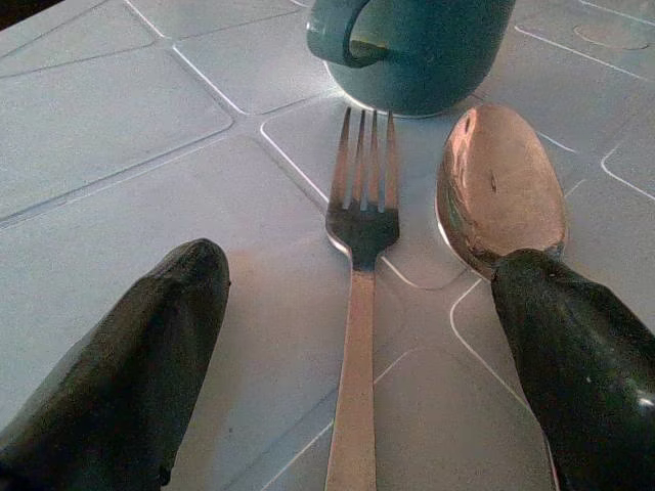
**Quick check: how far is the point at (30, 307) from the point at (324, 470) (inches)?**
3.3 inches

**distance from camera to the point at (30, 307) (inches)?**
4.1 inches

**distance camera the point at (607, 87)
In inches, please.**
8.4 inches

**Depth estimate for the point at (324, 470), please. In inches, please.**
3.2 inches

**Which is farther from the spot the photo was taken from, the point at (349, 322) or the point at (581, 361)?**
the point at (349, 322)

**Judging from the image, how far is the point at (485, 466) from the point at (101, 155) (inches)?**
6.0 inches

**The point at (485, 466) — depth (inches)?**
3.4 inches

